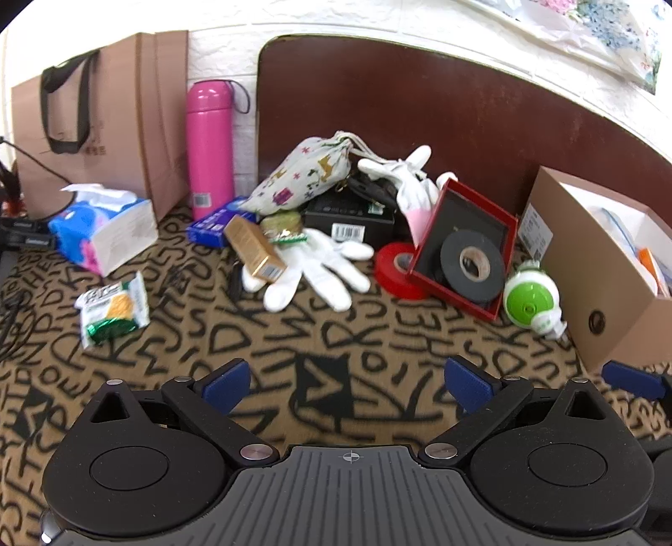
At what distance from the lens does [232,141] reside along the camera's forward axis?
363 mm

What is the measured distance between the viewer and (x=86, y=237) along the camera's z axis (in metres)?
0.244

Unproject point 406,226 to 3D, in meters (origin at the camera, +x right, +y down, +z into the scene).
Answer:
(0.069, -0.071, 0.370)

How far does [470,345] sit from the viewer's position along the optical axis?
0.875ft

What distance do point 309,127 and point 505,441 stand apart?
401mm

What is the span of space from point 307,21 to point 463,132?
0.822 ft

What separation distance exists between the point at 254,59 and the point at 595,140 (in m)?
0.504

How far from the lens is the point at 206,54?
30.5 centimetres

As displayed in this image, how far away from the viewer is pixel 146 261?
0.302 metres

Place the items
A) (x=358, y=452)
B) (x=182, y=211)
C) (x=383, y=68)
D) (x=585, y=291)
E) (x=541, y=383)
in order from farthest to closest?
(x=182, y=211) → (x=383, y=68) → (x=585, y=291) → (x=541, y=383) → (x=358, y=452)

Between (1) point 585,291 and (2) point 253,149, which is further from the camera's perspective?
(2) point 253,149

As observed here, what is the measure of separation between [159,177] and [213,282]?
0.177 metres

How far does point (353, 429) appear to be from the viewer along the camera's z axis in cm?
20.0

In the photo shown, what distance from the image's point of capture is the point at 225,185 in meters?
0.377

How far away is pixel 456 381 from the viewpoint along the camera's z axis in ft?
0.410

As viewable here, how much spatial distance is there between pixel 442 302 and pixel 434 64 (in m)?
0.289

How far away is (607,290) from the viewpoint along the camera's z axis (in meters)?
0.232

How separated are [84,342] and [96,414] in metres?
0.204

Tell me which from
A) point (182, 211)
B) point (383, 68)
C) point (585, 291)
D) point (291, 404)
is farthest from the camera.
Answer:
point (182, 211)

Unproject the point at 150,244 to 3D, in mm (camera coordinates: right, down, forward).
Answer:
(-244, -51, 330)

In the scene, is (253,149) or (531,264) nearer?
(531,264)

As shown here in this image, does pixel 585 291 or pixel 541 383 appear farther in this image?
pixel 585 291

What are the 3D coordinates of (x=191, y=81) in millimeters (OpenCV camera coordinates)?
(-218, -283, 326)
